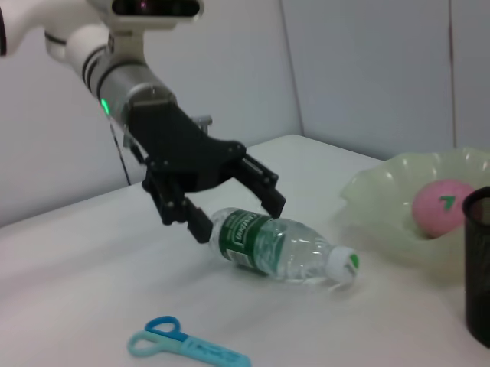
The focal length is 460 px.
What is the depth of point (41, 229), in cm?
75.0
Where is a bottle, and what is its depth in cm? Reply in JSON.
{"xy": [279, 247], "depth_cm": 45.9}
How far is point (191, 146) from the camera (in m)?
0.382
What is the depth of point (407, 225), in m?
0.531
